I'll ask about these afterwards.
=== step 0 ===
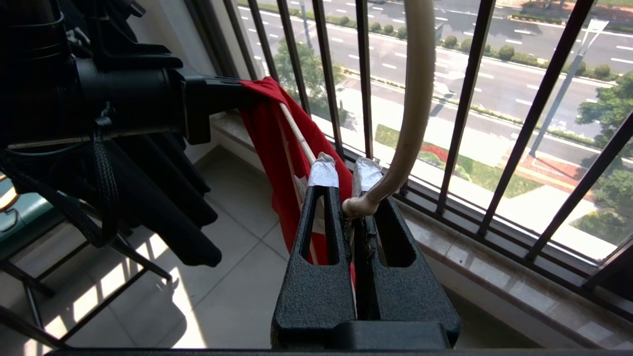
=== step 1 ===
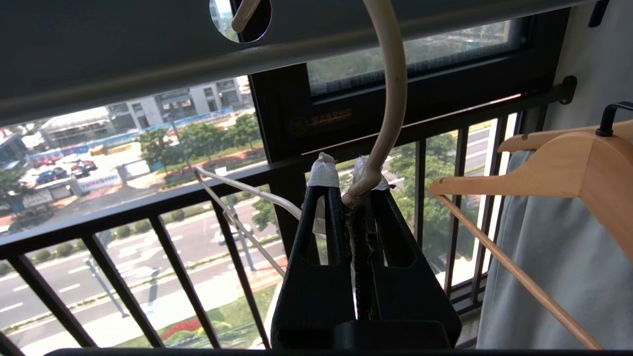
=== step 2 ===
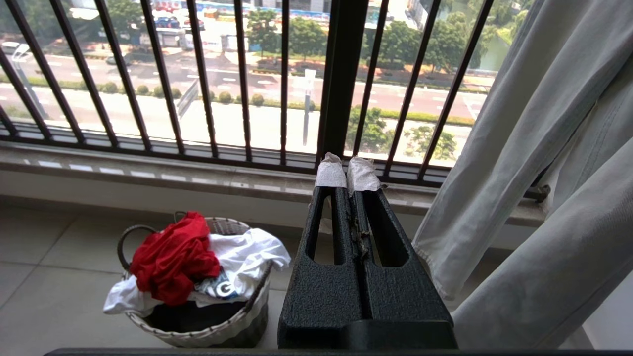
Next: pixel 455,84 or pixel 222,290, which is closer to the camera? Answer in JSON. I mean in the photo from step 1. {"value": "pixel 455,84"}
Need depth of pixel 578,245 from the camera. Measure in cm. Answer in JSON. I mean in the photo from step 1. {"value_cm": 41.1}
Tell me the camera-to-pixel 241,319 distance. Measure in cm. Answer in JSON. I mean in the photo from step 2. {"value_cm": 73.9}
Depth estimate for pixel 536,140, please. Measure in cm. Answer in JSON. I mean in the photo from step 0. {"value_cm": 64.8}
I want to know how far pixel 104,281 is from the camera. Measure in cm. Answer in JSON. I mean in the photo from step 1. {"value_cm": 78.6}
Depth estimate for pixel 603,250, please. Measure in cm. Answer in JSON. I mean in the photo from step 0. {"value_cm": 73.3}
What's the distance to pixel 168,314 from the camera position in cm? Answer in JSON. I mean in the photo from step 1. {"value_cm": 91.6}
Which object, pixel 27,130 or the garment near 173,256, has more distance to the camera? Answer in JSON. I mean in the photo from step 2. {"value": "pixel 27,130"}
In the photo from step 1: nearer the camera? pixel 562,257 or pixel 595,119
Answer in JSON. {"value": "pixel 562,257"}
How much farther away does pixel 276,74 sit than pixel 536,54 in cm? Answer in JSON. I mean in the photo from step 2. {"value_cm": 55.9}
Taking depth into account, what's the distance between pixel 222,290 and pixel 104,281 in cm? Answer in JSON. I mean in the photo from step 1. {"value_cm": 30.1}
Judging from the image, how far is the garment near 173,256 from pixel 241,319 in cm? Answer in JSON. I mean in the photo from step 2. {"value_cm": 21.5}
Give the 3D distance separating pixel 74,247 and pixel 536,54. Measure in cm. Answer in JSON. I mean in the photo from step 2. {"value_cm": 159.5}
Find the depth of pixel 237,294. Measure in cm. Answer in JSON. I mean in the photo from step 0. {"value_cm": 129.2}
